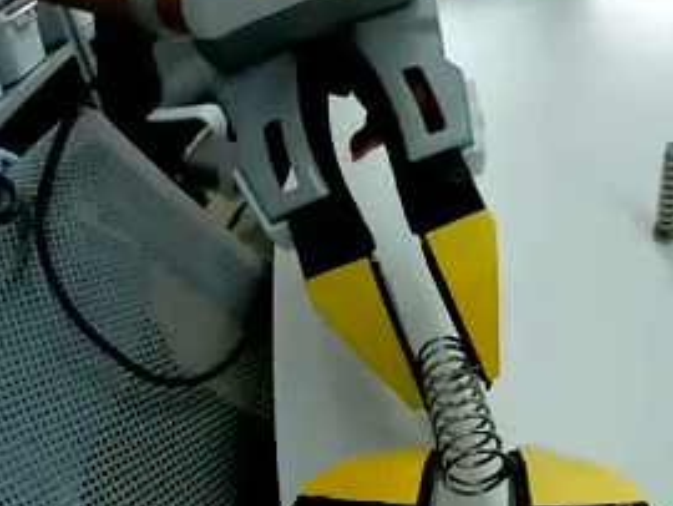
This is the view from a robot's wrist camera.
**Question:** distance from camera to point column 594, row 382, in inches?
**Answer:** 8.2 inches.

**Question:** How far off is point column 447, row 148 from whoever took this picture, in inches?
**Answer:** 6.0 inches.

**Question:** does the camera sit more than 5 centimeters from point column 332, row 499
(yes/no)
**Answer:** Yes.

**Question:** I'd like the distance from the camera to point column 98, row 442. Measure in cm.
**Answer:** 20.4 centimeters.

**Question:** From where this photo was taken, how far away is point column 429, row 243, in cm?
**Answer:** 14.8 centimeters.

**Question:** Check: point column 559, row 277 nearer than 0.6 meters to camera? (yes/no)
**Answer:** Yes.

